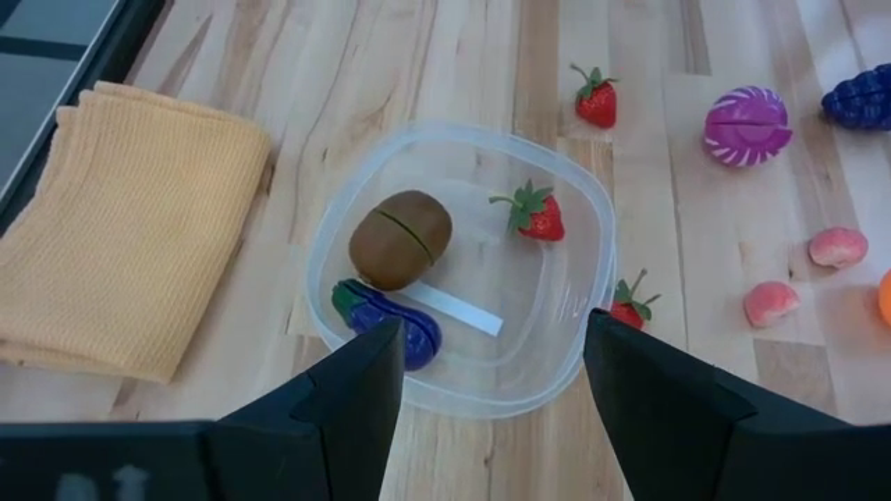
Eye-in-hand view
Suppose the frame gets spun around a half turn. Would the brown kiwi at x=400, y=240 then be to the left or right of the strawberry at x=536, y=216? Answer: right
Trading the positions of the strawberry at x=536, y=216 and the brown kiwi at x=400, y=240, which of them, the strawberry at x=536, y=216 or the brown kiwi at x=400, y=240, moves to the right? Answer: the brown kiwi
